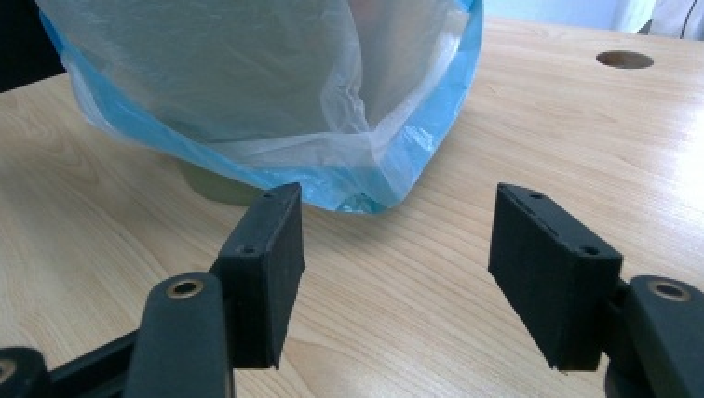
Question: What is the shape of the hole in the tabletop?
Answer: Round

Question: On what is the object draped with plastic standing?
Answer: On a wooden table

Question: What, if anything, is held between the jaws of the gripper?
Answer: Nothing

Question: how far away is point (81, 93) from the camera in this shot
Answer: 22.8 cm

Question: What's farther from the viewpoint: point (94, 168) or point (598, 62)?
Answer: Point (598, 62)

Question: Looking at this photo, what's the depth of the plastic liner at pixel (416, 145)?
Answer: 24.5 cm

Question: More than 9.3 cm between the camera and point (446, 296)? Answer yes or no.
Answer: Yes

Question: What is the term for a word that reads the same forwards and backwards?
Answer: A palindrome

